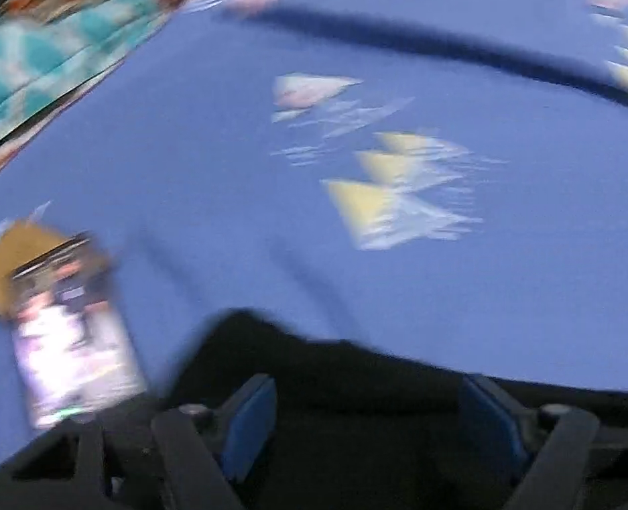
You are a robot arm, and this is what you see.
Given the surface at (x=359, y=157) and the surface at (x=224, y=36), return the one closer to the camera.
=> I'd say the surface at (x=359, y=157).
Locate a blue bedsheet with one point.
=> (x=496, y=244)
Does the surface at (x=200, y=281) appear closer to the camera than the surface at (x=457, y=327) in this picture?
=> no
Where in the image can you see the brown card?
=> (x=7, y=265)
